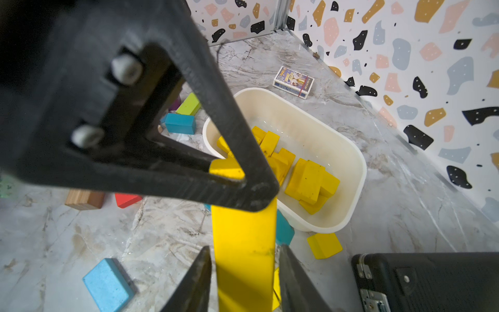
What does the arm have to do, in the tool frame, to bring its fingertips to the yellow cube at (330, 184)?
right by 134 mm, down by 77 mm, forward by 170 mm
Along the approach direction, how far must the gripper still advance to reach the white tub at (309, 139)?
about 247 mm
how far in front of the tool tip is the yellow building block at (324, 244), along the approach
about 103 mm
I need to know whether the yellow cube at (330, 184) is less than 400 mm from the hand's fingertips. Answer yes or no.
yes
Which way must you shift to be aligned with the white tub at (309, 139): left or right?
right
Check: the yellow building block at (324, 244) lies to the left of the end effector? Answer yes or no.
no
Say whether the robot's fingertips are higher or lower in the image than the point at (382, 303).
higher
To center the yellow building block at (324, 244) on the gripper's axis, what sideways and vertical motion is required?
right by 108 mm, down by 122 mm
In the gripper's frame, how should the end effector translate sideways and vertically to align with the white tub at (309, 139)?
right by 118 mm, down by 35 mm
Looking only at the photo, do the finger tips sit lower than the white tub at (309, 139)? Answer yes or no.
yes
